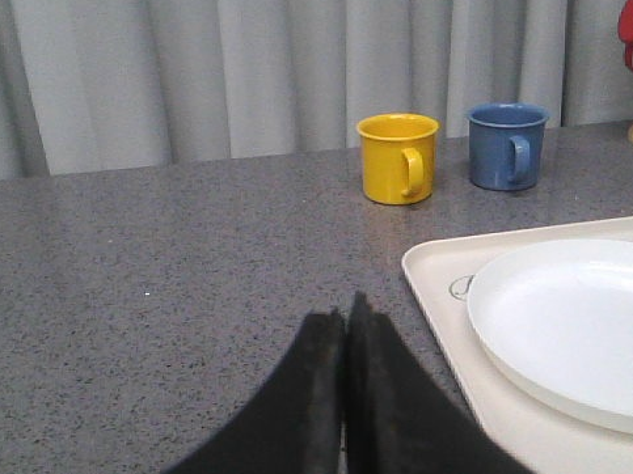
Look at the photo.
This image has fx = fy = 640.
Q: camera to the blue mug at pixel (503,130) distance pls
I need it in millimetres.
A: 584 mm.
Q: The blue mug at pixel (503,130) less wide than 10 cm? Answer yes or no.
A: Yes.
